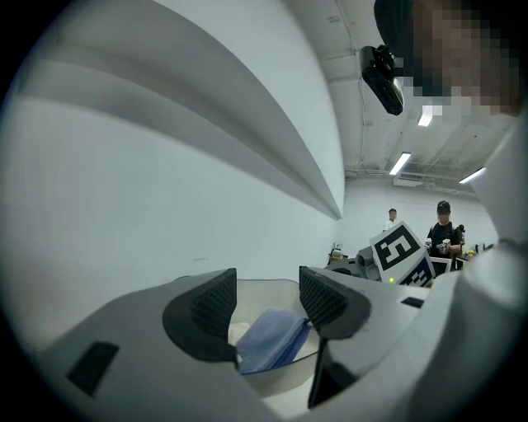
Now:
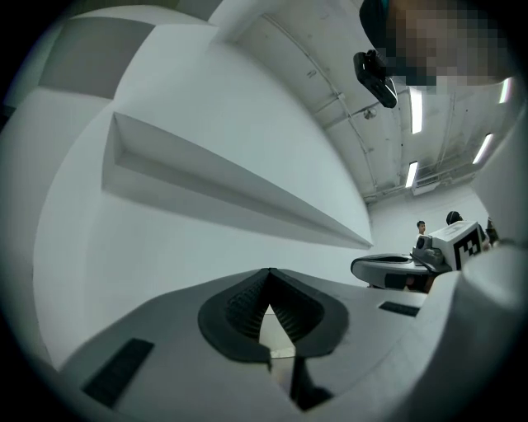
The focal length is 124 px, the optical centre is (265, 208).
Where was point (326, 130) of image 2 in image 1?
[329, 84]
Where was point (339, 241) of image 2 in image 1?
[316, 204]
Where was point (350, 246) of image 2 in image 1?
[324, 211]
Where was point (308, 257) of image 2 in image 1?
[282, 211]
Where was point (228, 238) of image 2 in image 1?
[160, 156]
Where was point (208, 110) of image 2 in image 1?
out of view
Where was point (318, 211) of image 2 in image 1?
[307, 153]
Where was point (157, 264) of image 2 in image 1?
out of view
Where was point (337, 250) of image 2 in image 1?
[312, 211]
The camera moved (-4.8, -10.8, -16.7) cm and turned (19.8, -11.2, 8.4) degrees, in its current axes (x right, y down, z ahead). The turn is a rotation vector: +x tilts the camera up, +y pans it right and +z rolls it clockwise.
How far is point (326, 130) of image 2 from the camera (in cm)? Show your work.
In image 1: (329, 84)
Lens distortion: too large to triangulate
Depth by eye ≈ 165.6 cm
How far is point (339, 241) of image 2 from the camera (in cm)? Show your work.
In image 1: (316, 204)
Lens distortion: too large to triangulate
Depth by eye ≈ 123.6 cm
